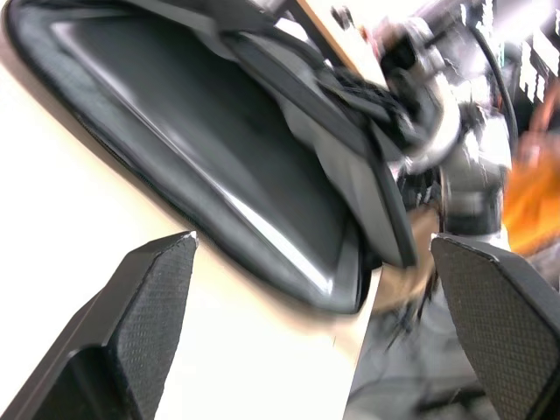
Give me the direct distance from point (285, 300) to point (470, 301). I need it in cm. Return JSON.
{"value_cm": 20.3}
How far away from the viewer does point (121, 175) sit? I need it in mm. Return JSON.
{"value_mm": 240}
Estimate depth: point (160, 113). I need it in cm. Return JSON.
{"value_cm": 27.3}
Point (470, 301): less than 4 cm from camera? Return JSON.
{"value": false}
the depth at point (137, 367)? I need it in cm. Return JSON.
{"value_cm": 6.5}
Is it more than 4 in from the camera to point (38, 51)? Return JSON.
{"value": true}
